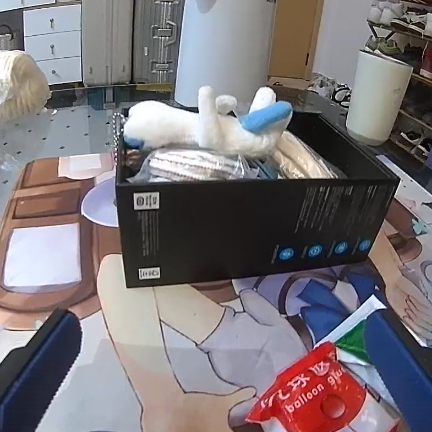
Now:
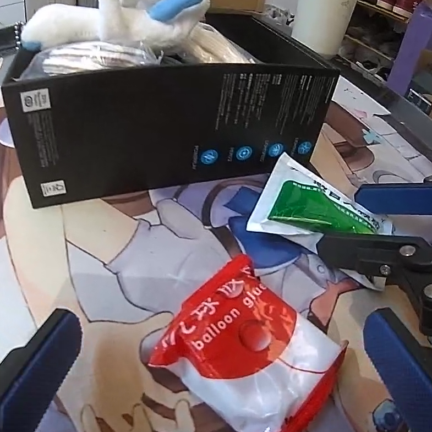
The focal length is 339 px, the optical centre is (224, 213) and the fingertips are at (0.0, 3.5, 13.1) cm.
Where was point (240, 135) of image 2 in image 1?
[314, 236]
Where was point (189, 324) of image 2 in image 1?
[285, 392]
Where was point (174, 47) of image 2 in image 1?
[261, 155]
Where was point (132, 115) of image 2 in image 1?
[228, 219]
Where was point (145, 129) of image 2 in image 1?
[236, 231]
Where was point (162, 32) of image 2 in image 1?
[253, 143]
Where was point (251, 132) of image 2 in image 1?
[323, 234]
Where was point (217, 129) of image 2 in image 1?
[296, 232]
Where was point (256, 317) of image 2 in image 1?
[335, 393]
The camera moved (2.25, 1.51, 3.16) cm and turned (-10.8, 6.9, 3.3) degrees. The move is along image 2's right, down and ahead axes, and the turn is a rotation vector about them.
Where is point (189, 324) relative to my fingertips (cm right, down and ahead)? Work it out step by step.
Same point in image 1: (285, 392)
Lens distortion: too large to triangulate
Depth ≈ 11.2 cm
Right of the camera = (x − centre x) × depth ÷ focal length = (189 − 224) × 11.2 ÷ 339 = -1.2 cm
Down from the camera = (y − centre y) × depth ÷ focal length = (324 − 213) × 11.2 ÷ 339 = 3.7 cm
Offset = (right, down, depth) − fingertips = (-1.2, 3.7, 11.2) − (0.0, 3.5, 13.1) = (-1.2, 0.2, -1.9) cm
Would closing now pinch that exact spot? yes
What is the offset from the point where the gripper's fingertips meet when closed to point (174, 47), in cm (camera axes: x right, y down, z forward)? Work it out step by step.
Same point in image 1: (261, 155)
Lens distortion: too large to triangulate
Depth ≈ 16.1 cm
Right of the camera ≈ -2.6 cm
Down from the camera ≈ -8.7 cm
Offset = (right, down, depth) − fingertips = (-2.6, -8.7, 16.1) − (0.0, 3.5, 13.1) = (-2.6, -12.2, 3.0) cm
Would closing now pinch that exact spot? no
